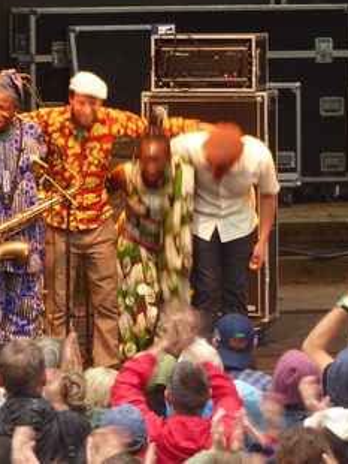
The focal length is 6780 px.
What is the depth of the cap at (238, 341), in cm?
2950.0
